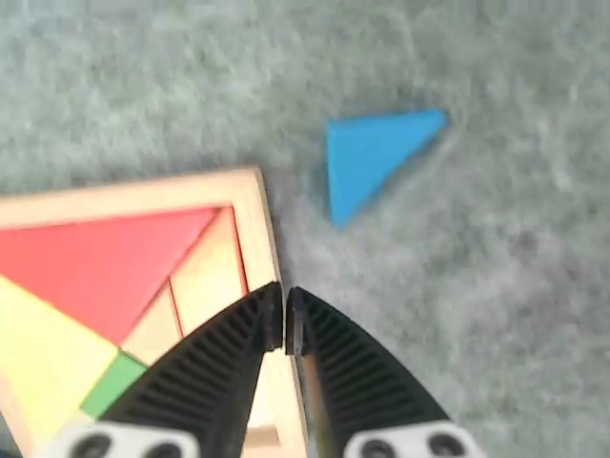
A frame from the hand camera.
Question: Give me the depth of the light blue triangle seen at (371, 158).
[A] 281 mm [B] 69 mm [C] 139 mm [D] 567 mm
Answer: [C]

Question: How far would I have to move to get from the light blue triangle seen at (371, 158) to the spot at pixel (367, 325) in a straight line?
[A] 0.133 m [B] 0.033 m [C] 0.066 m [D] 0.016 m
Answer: [C]

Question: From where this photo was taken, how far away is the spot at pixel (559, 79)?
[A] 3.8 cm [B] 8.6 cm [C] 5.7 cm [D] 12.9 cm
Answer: [D]

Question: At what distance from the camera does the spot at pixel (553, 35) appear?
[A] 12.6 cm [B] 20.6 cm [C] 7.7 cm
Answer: [A]

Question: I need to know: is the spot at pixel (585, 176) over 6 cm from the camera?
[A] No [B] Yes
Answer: [B]

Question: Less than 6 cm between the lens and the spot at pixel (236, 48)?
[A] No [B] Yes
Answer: [A]

